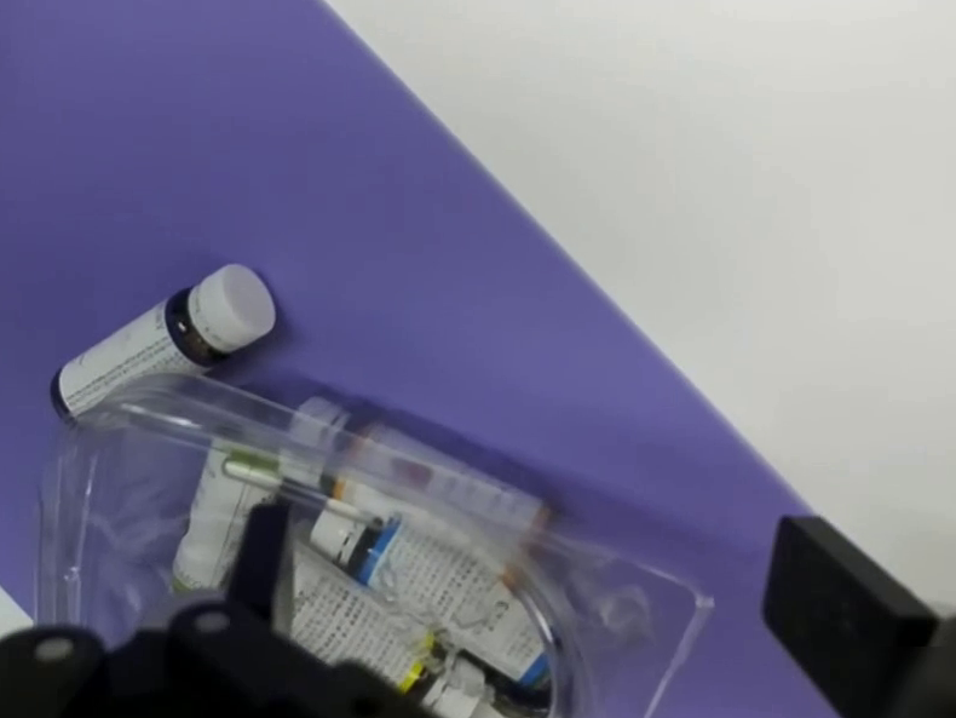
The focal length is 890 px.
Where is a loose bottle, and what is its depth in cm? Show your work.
Position in the image: (166, 338)
Endpoints: (143, 313), (176, 373)
Span in pixels = sqrt((176 - 143)^2 + (373 - 313)^2) = 68 px
Physical span ≈ 2.0 cm
Depth = focal length * physical span / span in pixels = 890 * 2.0 / 68 = 26.2 cm
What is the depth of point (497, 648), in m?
0.244
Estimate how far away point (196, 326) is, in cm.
24.6
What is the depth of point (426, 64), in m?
0.218
